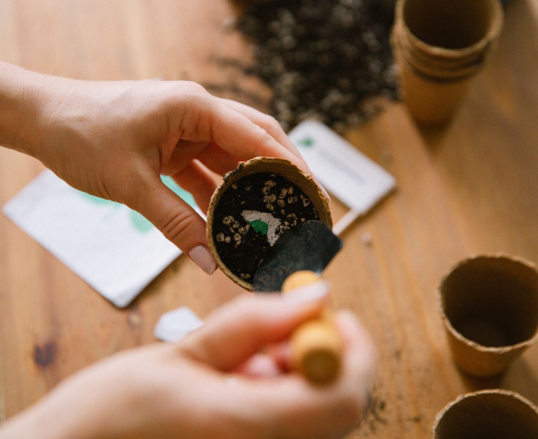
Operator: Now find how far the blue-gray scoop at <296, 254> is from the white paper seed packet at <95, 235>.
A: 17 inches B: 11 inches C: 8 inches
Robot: C: 8 inches
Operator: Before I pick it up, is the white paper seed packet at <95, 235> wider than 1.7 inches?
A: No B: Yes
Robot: B: Yes
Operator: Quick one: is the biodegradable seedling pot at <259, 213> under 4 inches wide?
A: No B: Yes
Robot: B: Yes
